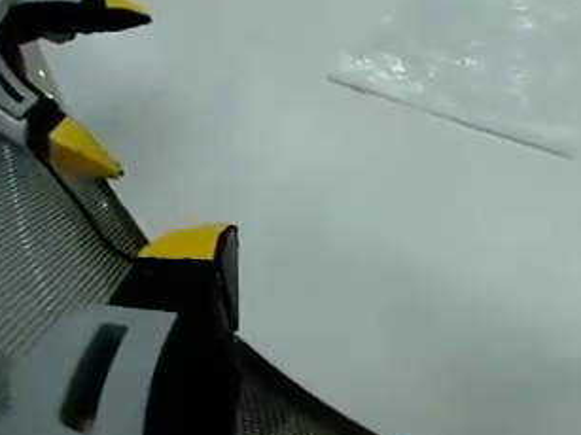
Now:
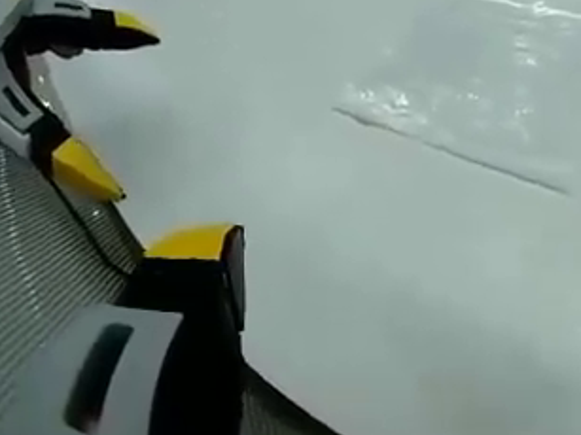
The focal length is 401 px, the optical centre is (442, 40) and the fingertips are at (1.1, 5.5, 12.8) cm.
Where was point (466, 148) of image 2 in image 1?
[466, 114]
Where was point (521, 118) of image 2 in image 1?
[520, 82]
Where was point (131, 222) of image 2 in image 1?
[127, 204]
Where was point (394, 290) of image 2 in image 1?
[393, 263]
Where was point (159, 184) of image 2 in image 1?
[156, 165]
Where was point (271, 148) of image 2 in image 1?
[267, 122]
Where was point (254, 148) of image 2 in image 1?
[249, 123]
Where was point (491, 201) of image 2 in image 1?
[491, 167]
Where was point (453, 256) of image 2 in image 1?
[453, 226]
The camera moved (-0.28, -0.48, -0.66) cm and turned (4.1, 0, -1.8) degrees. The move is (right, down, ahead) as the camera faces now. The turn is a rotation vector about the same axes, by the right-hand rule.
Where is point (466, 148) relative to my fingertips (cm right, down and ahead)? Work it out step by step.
Same point in image 1: (466, 114)
Lens distortion: small
Corrected for the turn = (466, 114) rotated by (-4.1, 0, 1.8) degrees = (464, 145)
Parallax in y = 145 - 148 = -3 px, too small to triangulate
Estimated depth: about 24.1 cm
Right of the camera: about 1.5 cm
Down from the camera: about 6.7 cm
From the fingertips = (right, down, depth) - fingertips = (1.5, 6.7, 24.1) - (1.1, 5.5, 12.8) = (0.4, 1.2, 11.3) cm
Between the fingers? no
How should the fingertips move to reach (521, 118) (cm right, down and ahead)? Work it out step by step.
Same point in image 1: (520, 82)
Lens distortion: small
Corrected for the turn = (520, 82) rotated by (-4.1, 0, 1.8) degrees = (519, 114)
Parallax in y = 114 - 118 = -4 px, too small to triangulate
Estimated depth: about 26.2 cm
Right of the camera: about 5.3 cm
Down from the camera: about 5.2 cm
From the fingertips = (right, down, depth) - fingertips = (5.3, 5.2, 26.2) - (1.1, 5.5, 12.8) = (4.2, -0.3, 13.4) cm
Between the fingers? no
